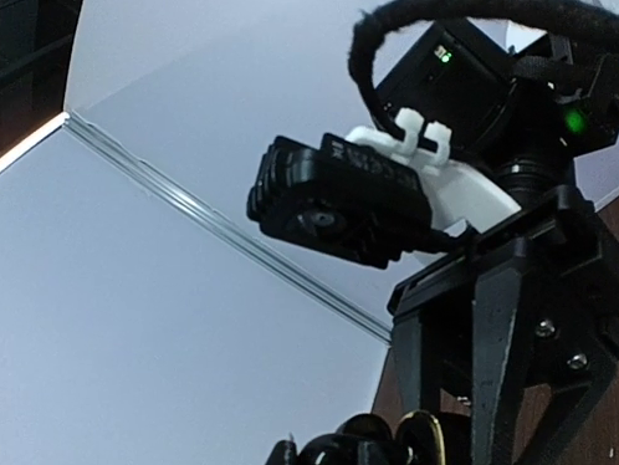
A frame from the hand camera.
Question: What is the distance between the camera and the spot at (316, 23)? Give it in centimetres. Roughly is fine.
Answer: approx. 58 centimeters

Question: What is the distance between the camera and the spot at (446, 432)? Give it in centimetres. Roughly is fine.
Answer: approx. 10 centimeters

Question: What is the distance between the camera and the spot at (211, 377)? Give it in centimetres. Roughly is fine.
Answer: approx. 74 centimeters

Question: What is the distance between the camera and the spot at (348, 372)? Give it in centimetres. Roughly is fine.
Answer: approx. 88 centimeters

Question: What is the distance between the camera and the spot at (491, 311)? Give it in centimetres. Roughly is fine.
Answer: approx. 12 centimeters

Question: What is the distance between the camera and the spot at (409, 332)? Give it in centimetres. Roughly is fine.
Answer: approx. 15 centimeters

